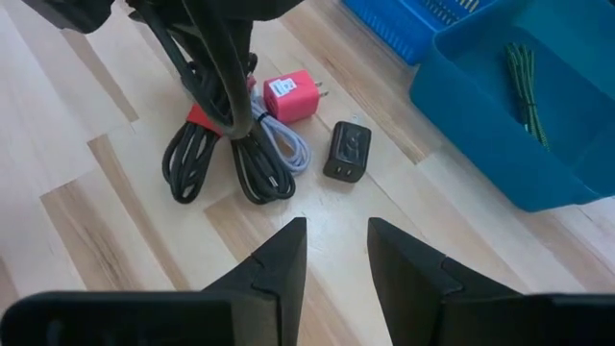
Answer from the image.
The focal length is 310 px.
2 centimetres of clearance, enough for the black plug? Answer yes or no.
no
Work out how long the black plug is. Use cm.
It comes to about 4.7 centimetres.
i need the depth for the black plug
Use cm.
About 24.6 centimetres from the camera.
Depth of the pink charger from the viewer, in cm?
Approximately 25.9 centimetres.
